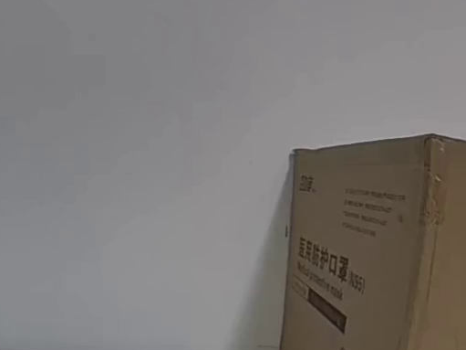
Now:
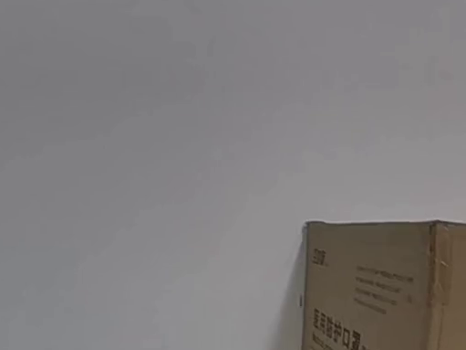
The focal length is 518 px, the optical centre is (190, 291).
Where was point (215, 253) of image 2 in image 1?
[198, 179]
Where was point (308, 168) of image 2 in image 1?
[296, 94]
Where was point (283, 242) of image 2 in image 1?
[267, 174]
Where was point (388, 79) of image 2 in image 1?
[380, 7]
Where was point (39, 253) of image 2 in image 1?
[16, 179]
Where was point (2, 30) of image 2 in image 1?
out of view
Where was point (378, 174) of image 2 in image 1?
[369, 103]
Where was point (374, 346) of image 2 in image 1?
[362, 271]
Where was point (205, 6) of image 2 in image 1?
out of view
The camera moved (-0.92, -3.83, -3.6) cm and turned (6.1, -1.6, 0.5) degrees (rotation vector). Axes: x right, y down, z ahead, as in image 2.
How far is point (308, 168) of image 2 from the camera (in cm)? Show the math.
In image 1: (296, 94)
Lens distortion: too large to triangulate
Depth by eye ≈ 116.2 cm
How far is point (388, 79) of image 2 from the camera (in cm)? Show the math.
In image 1: (380, 7)
Lens distortion: too large to triangulate
Depth by eye ≈ 113.9 cm
